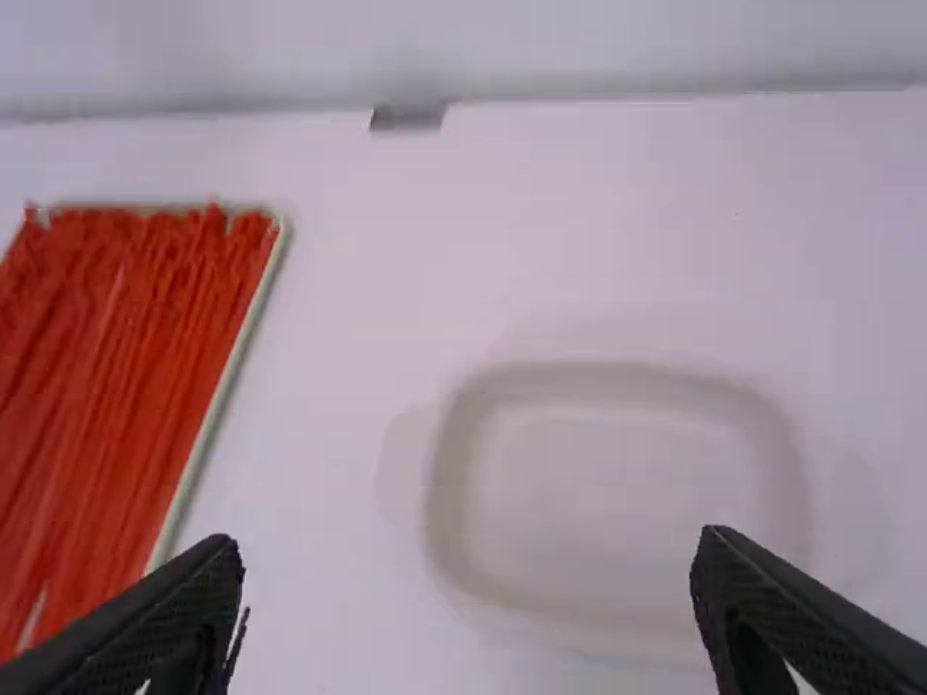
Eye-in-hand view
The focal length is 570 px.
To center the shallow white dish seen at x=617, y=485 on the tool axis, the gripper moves 8 cm right and 13 cm down.
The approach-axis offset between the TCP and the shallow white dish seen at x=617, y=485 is 18 cm.
